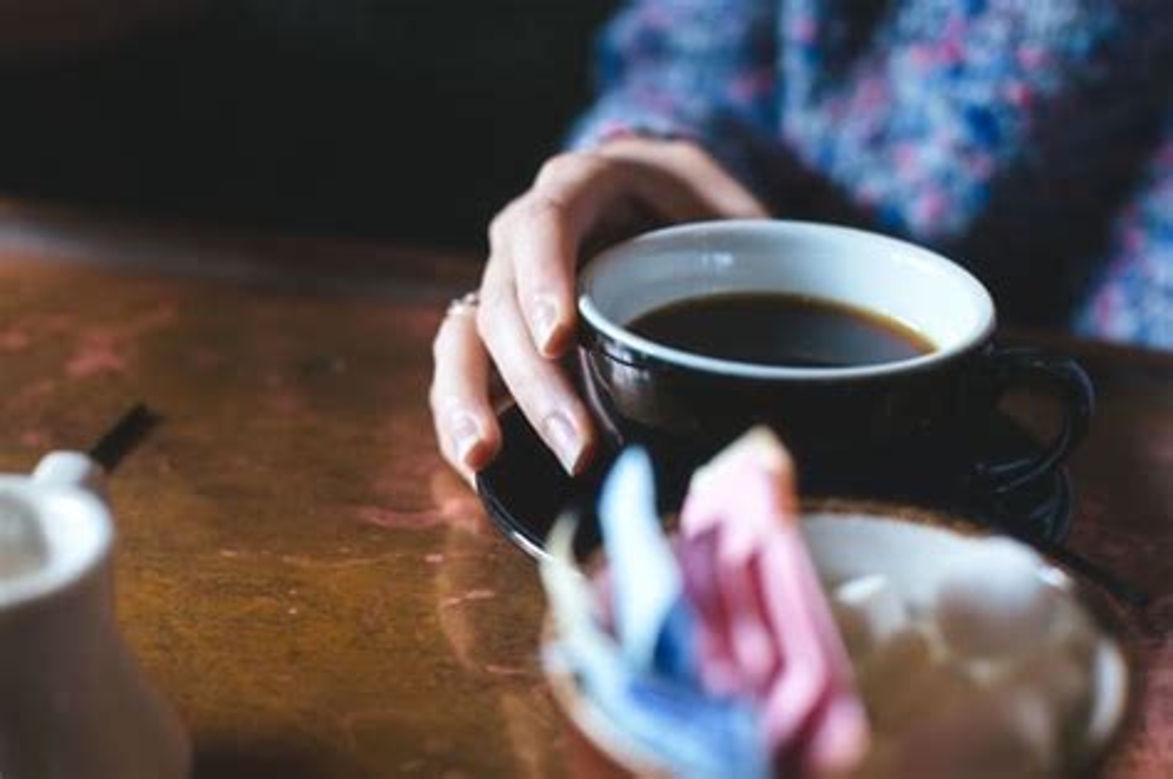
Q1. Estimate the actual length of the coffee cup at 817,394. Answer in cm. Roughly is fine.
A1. 13cm.

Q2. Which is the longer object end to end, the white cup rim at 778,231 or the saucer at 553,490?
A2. The saucer.

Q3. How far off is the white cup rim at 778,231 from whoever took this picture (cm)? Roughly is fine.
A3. 60cm.

